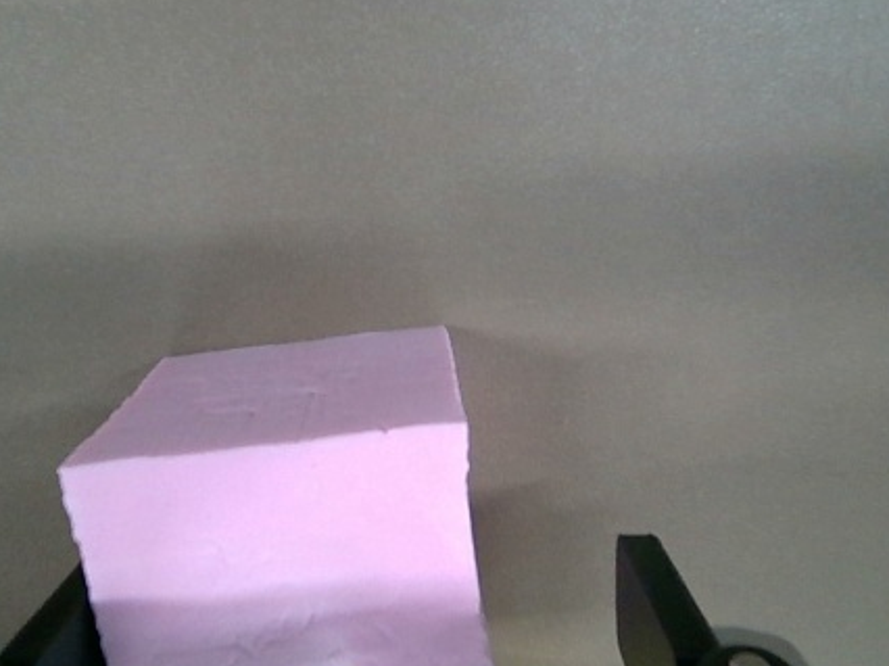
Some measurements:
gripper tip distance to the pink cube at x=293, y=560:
4.7 centimetres
